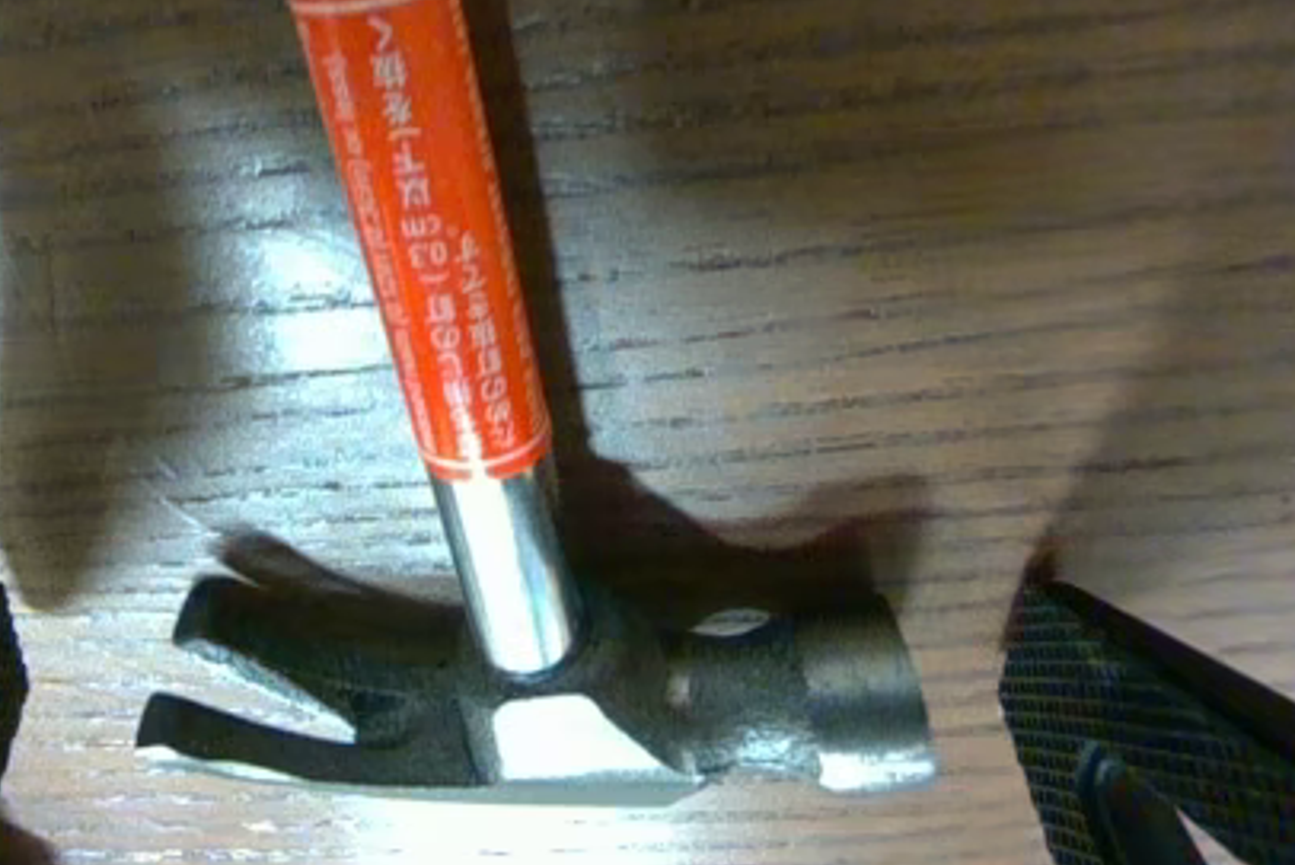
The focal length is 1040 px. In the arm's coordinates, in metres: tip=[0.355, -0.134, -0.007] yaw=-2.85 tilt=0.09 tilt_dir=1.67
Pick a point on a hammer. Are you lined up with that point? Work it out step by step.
Hammer: at (566, 707)
Where the gripper would land: (502, 669)
Gap right in the picture ≈ 0.006 m
Gap up in the picture ≈ 0.007 m (measured in the arm's xy plane; from this camera angle, the point appears below the landing spot)
Picture right, in the arm's axes = (cos(yaw), sin(yaw)) = (cos(-2.85), sin(-2.85)) = (-0.958, -0.287)
Picture up, in the arm's axes = (-sin(yaw), cos(yaw)) = (0.287, -0.958)
Move = gap right × picture right + gap up × picture up = 0.006 × (-0.958, -0.287) + 0.007 × (0.287, -0.958) = (-0.004, -0.008) m
Target = tip + move = (0.355, -0.134) + (-0.004, -0.008) = (0.351, -0.142) m
Length of the move = √((-0.004)² + (-0.008)²) = 0.009 m
Lined up (within 0.02 m)? 0.009 < 0.02, so yes
